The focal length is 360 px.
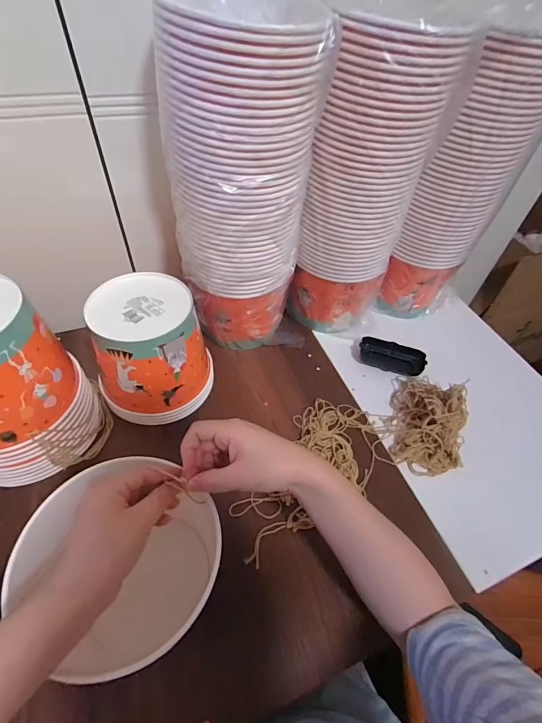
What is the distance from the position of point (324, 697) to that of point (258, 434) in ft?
1.315

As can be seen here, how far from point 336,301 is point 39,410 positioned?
0.435m

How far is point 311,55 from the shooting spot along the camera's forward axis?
31.9cm

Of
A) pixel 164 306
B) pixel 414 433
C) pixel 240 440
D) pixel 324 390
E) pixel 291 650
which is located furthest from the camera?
pixel 324 390

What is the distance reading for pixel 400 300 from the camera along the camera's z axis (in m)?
0.677

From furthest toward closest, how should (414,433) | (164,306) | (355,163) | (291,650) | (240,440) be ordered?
(414,433), (164,306), (355,163), (291,650), (240,440)

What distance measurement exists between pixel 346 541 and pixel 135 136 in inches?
21.10

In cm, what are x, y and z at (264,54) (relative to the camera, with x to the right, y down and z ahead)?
(-0.5, -26.0, 30.5)

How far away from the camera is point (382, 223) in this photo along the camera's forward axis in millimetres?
488

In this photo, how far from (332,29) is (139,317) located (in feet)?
1.173

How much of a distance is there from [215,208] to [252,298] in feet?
0.483

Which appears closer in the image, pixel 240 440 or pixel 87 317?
pixel 240 440

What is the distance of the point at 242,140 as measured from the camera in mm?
352

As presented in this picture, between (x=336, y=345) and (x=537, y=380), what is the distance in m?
0.385

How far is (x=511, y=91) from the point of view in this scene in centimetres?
40.2

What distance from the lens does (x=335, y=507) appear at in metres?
0.330

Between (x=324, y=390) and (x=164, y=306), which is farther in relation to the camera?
(x=324, y=390)

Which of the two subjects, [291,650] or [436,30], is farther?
[291,650]

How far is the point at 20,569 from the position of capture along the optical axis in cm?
29.8

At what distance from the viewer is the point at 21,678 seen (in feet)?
0.765

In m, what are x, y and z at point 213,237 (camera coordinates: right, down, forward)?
(-0.070, -0.152, 0.444)

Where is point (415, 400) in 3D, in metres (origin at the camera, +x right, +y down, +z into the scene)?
(0.223, 0.060, 0.555)

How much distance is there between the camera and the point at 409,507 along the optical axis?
0.493m
